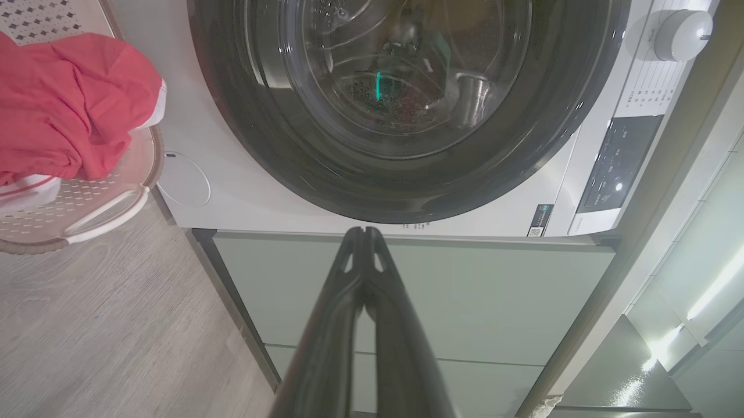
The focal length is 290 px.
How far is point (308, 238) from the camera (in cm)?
59.5
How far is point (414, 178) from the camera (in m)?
0.440
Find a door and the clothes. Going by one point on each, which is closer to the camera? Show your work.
Door: pixel (406, 104), depth ≈ 43.2 cm
Clothes: pixel (64, 104), depth ≈ 30.6 cm
Depths: 30.6 < 43.2
Closer: clothes
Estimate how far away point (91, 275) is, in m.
0.455
